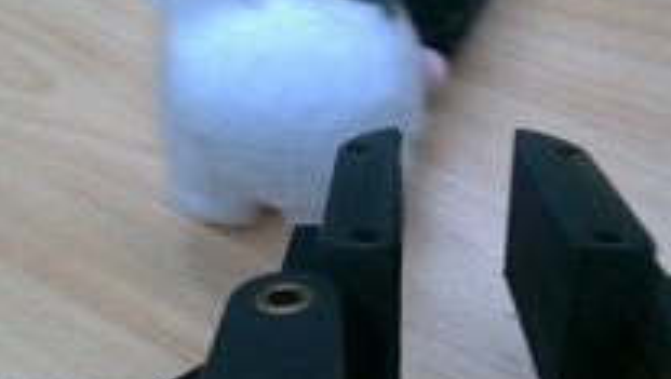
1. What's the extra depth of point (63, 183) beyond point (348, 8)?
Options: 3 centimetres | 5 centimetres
5 centimetres
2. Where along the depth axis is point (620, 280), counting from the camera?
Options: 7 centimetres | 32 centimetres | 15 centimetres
7 centimetres
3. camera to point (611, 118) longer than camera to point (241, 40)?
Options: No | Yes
Yes
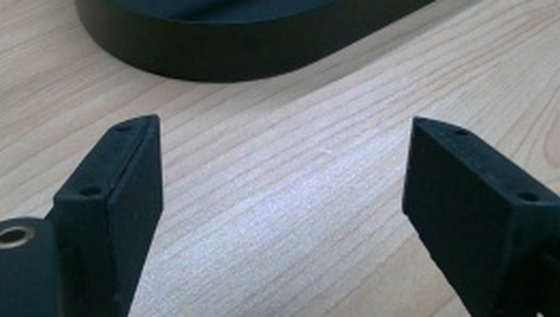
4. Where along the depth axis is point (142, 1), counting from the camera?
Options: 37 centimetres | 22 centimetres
22 centimetres
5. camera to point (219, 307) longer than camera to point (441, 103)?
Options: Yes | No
No
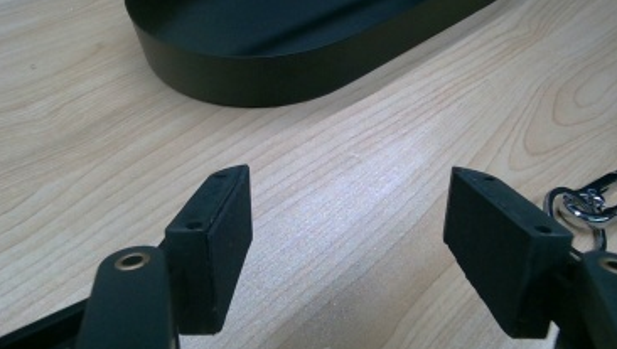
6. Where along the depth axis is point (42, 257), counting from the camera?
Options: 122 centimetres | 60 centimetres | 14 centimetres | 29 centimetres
14 centimetres
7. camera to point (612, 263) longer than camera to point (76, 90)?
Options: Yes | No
No
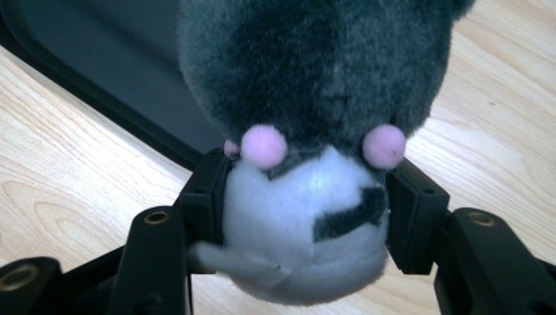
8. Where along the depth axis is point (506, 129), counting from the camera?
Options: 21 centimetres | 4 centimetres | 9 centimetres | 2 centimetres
21 centimetres
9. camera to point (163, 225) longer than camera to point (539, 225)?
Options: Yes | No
No
